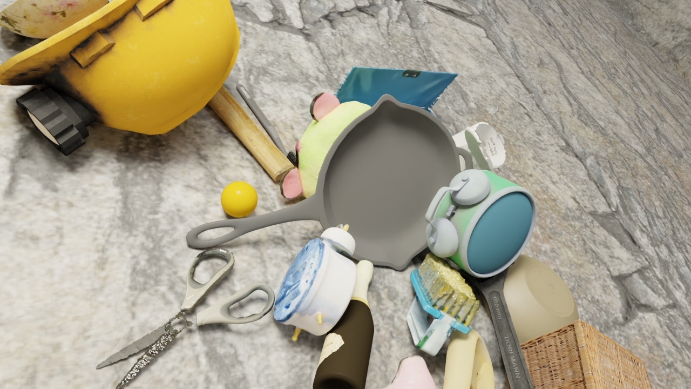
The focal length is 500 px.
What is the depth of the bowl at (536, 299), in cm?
67.1
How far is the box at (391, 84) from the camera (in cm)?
75.7
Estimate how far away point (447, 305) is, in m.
0.54
